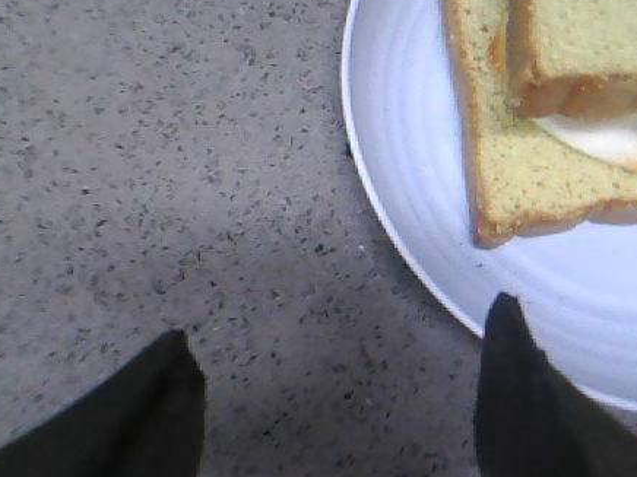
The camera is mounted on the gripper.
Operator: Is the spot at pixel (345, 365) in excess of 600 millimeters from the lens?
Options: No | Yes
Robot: No
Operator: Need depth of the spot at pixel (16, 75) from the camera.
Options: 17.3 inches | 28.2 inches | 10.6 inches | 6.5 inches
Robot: 10.6 inches
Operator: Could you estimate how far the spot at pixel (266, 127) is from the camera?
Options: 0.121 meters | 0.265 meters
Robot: 0.265 meters
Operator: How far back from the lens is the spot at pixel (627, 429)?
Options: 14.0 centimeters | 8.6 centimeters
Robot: 8.6 centimeters
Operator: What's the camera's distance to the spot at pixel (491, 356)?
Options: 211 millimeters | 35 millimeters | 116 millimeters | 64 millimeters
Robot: 116 millimeters
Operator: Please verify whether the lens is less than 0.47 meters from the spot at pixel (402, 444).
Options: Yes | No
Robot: Yes
